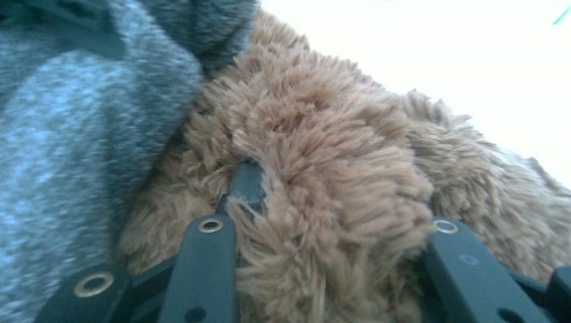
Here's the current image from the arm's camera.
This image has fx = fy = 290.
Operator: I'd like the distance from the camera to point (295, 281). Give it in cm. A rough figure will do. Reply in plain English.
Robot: It's about 7 cm away.
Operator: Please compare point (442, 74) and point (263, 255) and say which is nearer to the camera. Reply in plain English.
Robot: Point (263, 255) is in front.
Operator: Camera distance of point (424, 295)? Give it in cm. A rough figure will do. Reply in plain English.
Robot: Its depth is about 7 cm.
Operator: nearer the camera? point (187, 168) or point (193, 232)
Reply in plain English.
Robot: The nearer one is point (193, 232).
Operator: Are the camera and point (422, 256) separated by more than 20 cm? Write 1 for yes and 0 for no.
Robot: 0
